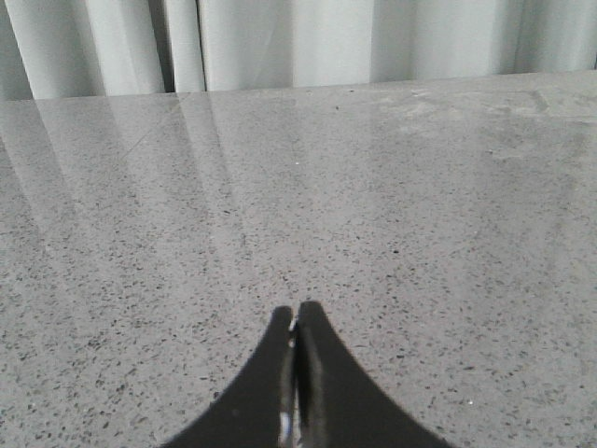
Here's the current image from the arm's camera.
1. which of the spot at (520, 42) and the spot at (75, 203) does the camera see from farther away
the spot at (520, 42)
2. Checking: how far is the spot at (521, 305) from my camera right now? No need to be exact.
23 cm
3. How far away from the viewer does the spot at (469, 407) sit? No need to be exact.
18 cm
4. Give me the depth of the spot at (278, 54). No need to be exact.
63 cm
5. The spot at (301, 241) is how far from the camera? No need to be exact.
29 cm
